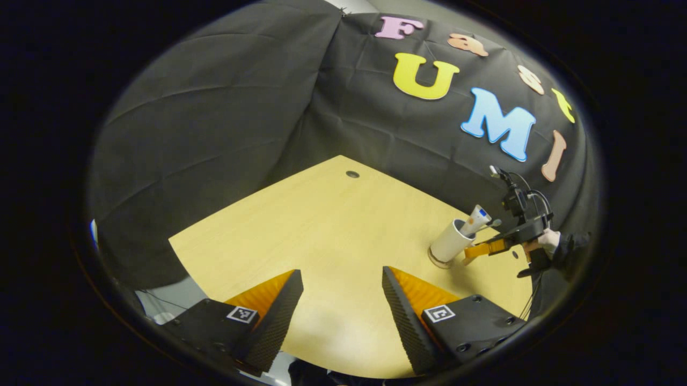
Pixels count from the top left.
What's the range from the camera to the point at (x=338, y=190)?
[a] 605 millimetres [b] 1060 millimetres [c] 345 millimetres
[a] 605 millimetres

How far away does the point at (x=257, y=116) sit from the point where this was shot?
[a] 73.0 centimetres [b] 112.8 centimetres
[a] 73.0 centimetres

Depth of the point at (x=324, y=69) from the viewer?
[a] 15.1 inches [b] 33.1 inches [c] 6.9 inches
[b] 33.1 inches

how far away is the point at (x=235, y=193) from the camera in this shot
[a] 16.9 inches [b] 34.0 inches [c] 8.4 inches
[b] 34.0 inches

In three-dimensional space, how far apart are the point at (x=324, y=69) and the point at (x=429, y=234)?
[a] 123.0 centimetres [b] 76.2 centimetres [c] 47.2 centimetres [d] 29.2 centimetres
[a] 123.0 centimetres

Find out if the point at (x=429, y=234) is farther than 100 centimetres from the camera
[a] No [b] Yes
[a] No

